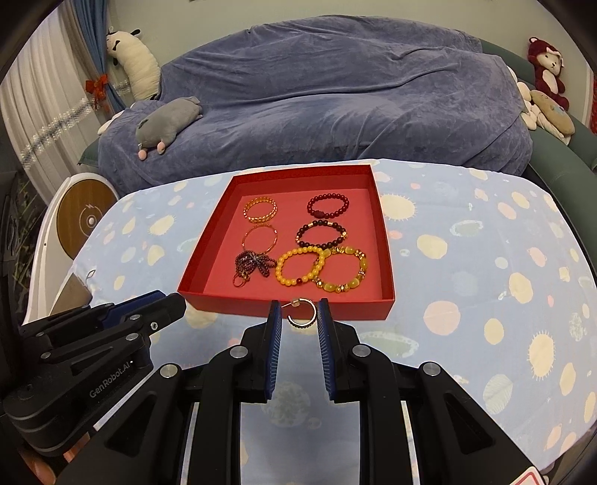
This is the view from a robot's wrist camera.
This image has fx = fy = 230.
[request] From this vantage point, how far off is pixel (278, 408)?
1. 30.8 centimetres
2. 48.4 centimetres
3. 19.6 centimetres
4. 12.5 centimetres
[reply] 3
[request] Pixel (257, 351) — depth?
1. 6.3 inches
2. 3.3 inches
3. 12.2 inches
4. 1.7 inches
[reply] 2
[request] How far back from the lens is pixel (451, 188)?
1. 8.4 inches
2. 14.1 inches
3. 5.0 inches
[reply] 2
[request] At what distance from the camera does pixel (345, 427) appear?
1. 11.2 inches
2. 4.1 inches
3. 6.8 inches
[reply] 3
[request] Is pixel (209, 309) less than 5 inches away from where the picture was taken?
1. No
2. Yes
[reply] 1
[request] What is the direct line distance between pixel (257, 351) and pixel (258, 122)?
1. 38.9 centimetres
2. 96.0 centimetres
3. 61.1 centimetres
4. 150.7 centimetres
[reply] 2
